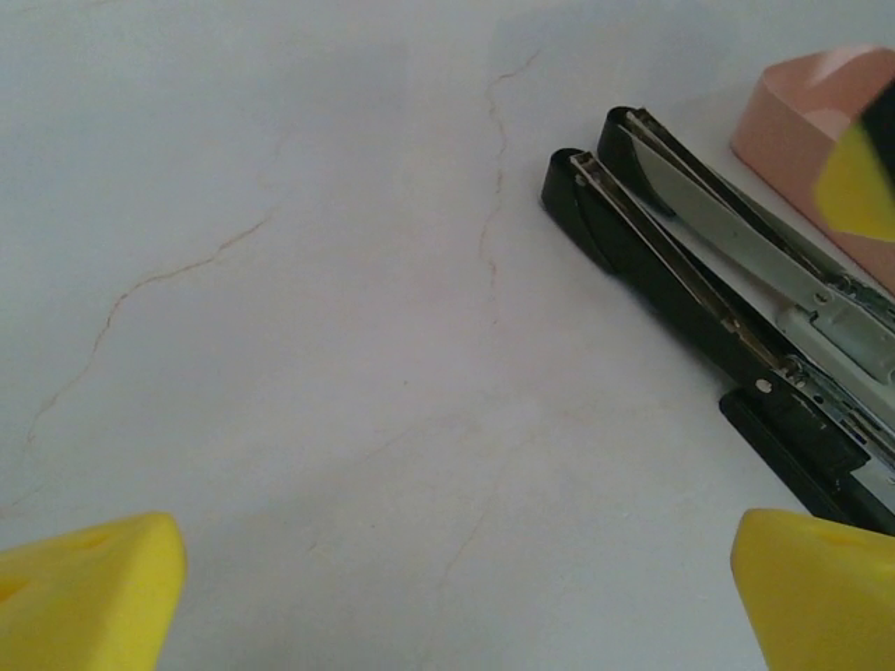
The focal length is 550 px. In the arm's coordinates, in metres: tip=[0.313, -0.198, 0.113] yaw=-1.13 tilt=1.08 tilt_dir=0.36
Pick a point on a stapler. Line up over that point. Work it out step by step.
Stapler: at (808, 401)
Spot straight below the gripper: (411, 625)
Error right in the picture ≈ 0.146 m
Error up in the picture ≈ 0.073 m
Picture right, in the arm's axes = (cos(yaw), sin(yaw)) = (cos(-1.13), sin(-1.13)) = (0.427, -0.904)
Picture up, in the arm's axes = (-sin(yaw), cos(yaw)) = (0.904, 0.427)
Move = error right × picture right + error up × picture up = 0.146 × (0.427, -0.904) + 0.073 × (0.904, 0.427) = (0.128, -0.101) m
New position = tip + move = (0.313, -0.198) + (0.128, -0.101) = (0.441, -0.299) m
Distance to move = √(0.128² + (-0.101)²) = 0.163 m
Lined up already (within 0.02 m)? 0.163 ≥ 0.02, so no
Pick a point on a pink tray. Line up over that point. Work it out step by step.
Pink tray: at (806, 98)
Spot straight below the gripper: (411, 625)
Error right in the picture ≈ 0.237 m
Error up in the picture ≈ 0.295 m
Picture right, in the arm's axes = (cos(yaw), sin(yaw)) = (cos(-1.13), sin(-1.13)) = (0.427, -0.904)
Picture up, in the arm's axes = (-sin(yaw), cos(yaw)) = (0.904, 0.427)
Move = error right × picture right + error up × picture up = 0.237 × (0.427, -0.904) + 0.295 × (0.904, 0.427) = (0.368, -0.088) m
New position = tip + move = (0.313, -0.198) + (0.368, -0.088) = (0.681, -0.286) m
Distance to move = √(0.368² + (-0.088)²) = 0.378 m
Lined up already (within 0.02 m)? 0.378 ≥ 0.02, so no
